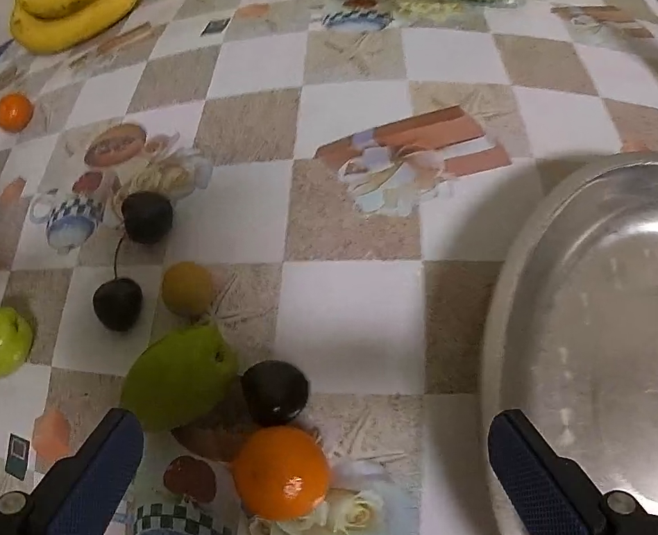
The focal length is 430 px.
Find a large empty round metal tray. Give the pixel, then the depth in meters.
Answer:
(655, 370), 0.153 meters

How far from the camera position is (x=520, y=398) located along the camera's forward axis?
0.154m

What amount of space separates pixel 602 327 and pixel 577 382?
0.030 m

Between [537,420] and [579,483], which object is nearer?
[579,483]

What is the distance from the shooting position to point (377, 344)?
0.592ft

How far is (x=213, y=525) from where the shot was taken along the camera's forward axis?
154mm

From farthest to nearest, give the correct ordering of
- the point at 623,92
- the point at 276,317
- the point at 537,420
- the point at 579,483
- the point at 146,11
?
the point at 146,11, the point at 623,92, the point at 276,317, the point at 537,420, the point at 579,483

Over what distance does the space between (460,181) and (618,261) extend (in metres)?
0.092

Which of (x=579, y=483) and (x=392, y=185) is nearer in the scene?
(x=579, y=483)

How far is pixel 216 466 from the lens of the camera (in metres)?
0.166

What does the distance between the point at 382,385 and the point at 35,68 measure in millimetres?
477

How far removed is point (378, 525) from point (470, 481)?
0.136 ft

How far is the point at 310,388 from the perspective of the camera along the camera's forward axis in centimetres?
16.8

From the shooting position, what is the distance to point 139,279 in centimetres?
21.2

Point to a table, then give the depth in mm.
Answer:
(356,260), 199 mm

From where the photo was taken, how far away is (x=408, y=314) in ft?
0.604

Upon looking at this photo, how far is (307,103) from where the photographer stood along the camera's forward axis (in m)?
0.245

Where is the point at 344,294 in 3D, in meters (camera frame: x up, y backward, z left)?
(-0.012, -0.192, -0.007)

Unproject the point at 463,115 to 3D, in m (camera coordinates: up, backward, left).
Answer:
(0.088, -0.226, -0.078)
